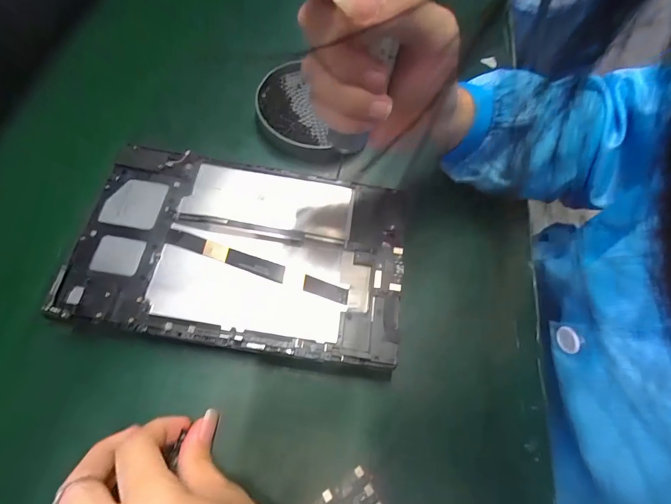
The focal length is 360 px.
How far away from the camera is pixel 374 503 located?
240 millimetres

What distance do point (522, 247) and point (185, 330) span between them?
28.9 centimetres

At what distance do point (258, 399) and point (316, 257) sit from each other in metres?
0.111

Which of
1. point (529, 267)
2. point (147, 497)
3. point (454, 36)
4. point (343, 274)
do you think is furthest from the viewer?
point (529, 267)

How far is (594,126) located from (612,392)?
0.211 meters

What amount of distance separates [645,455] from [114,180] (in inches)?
16.46

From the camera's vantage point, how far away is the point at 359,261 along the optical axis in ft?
0.934

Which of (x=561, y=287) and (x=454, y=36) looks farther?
(x=561, y=287)

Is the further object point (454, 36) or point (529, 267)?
point (529, 267)

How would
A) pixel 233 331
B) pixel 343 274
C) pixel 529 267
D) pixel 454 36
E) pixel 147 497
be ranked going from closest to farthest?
pixel 147 497 < pixel 454 36 < pixel 233 331 < pixel 343 274 < pixel 529 267

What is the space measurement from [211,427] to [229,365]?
4.4 centimetres

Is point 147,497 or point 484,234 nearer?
point 147,497

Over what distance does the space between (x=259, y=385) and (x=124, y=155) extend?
0.712 ft

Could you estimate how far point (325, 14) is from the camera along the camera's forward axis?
6.66 inches

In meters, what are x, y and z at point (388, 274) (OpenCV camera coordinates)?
(0.041, 0.017, 0.283)

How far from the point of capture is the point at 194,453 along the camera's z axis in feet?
0.725

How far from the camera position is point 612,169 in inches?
12.66

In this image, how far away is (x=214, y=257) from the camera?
0.909 feet

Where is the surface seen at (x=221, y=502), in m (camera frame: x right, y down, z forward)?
(-0.057, 0.126, 0.183)

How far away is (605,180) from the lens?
1.083 feet

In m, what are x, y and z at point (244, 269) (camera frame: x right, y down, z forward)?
(-0.068, 0.013, 0.274)

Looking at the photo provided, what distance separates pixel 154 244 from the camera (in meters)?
0.275

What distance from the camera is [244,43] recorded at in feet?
2.592
